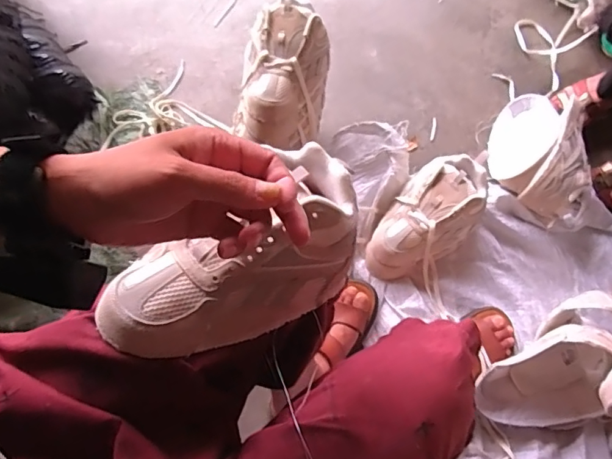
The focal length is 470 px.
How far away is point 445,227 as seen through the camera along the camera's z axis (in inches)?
32.07

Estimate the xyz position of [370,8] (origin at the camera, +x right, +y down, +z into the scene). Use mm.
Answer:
(151, -519, 1103)

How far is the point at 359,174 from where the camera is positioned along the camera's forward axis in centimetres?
88.6

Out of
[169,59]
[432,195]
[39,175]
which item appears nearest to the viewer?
[39,175]

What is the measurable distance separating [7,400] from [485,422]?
675 mm

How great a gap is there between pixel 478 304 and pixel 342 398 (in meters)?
0.567

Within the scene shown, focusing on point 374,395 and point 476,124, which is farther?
point 476,124

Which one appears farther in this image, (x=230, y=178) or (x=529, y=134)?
(x=529, y=134)

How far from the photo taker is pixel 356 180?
2.888 feet

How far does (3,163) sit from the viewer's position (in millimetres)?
272

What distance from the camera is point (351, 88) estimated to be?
1.013 m

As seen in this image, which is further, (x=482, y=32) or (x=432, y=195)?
(x=482, y=32)

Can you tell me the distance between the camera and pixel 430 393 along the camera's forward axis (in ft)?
1.106

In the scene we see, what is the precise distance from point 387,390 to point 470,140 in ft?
2.452

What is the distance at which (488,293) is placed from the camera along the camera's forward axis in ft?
2.778

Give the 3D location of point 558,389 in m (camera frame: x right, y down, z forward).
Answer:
(0.406, 0.258, 0.737)

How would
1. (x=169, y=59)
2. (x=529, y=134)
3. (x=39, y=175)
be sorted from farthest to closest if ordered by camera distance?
(x=169, y=59), (x=529, y=134), (x=39, y=175)

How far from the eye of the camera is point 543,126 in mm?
944

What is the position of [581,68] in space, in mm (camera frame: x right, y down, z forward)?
(589, -344, 975)

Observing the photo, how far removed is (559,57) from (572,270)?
0.473 metres

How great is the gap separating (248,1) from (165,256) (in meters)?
0.910

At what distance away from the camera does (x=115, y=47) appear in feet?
3.493

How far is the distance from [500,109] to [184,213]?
0.850 metres
